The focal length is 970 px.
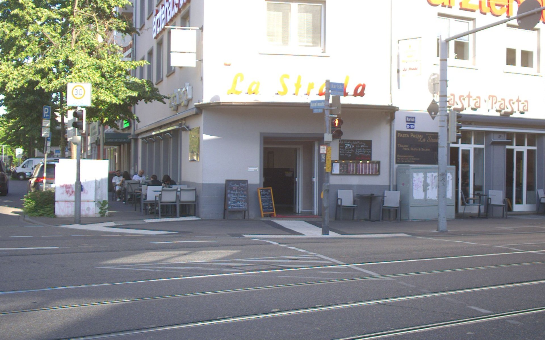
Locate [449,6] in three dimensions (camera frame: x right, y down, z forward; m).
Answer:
(5.49, -4.89, 29.86)

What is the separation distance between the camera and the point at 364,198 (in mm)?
28235

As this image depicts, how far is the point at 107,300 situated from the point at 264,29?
17923 mm

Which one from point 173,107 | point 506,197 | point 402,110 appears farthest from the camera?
point 173,107

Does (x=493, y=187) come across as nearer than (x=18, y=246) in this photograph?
No

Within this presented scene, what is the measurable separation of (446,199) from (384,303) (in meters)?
14.7

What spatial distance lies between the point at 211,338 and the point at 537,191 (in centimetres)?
2675

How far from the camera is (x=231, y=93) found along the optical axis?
2738cm

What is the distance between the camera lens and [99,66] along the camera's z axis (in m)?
29.7

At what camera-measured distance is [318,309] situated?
1016cm

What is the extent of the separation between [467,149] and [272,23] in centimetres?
775

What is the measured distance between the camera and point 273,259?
15842 mm

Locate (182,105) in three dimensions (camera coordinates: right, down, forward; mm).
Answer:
(-2931, -2010, 32171)

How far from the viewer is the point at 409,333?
8856 mm

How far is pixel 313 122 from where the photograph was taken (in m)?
27.9

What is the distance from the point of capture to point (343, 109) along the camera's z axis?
895 inches

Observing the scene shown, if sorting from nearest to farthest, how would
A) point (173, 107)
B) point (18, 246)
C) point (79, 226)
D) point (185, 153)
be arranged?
point (18, 246), point (79, 226), point (185, 153), point (173, 107)

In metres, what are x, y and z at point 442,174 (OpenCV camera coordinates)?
(5.12, 0.22, 28.98)

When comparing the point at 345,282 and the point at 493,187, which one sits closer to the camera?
the point at 345,282

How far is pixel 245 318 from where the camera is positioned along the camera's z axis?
949 cm

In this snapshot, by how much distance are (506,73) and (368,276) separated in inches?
781

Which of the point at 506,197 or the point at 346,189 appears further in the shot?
the point at 506,197

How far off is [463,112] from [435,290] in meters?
13.9
